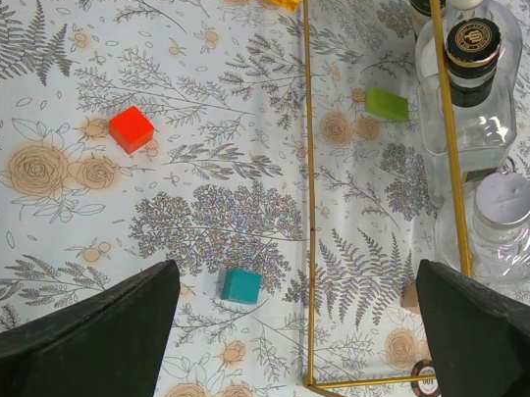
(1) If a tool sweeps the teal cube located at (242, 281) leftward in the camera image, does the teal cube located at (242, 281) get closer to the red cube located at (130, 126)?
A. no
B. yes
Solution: B
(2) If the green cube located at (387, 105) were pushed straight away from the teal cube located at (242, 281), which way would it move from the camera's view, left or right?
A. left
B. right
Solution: B
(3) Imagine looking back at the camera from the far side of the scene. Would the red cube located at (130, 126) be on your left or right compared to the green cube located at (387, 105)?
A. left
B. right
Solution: B
